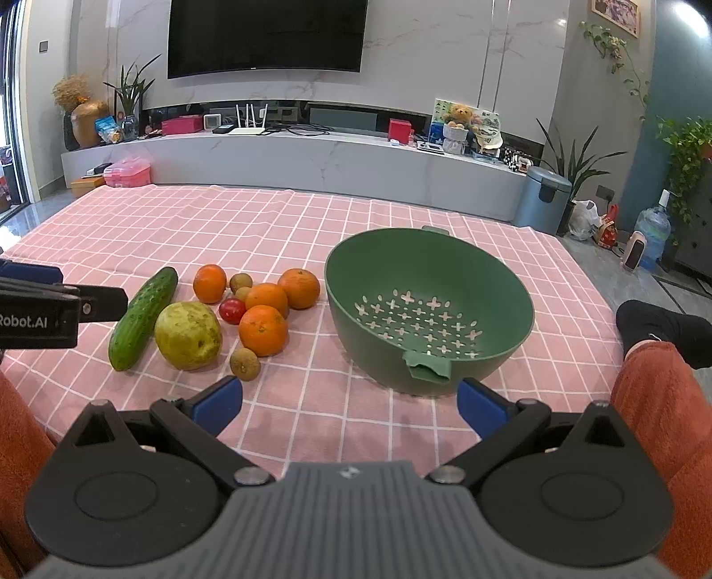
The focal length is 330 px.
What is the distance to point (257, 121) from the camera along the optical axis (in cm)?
172.3

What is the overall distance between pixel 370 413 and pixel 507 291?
0.176m

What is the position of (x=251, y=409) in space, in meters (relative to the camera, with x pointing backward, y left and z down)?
(-0.254, 0.080, 0.088)

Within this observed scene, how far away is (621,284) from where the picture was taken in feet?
4.309

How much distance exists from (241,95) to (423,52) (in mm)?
1090

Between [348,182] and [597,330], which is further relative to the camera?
[348,182]

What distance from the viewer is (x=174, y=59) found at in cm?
142.7

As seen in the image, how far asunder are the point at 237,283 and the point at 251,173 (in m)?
1.604

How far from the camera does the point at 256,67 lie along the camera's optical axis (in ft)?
4.874

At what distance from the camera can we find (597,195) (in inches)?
66.41

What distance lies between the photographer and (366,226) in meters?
0.533

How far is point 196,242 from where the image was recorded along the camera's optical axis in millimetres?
452

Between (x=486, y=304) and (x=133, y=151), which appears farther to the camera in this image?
(x=133, y=151)

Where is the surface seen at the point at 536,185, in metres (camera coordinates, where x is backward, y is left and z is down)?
(-1.293, -0.845, -0.530)

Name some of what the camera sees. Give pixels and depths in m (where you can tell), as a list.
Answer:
- black sock (659, 329)
- colander (427, 307): 0.367 m

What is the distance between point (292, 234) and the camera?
0.488 meters

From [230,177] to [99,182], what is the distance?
0.948m

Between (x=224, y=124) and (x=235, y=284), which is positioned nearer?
(x=235, y=284)
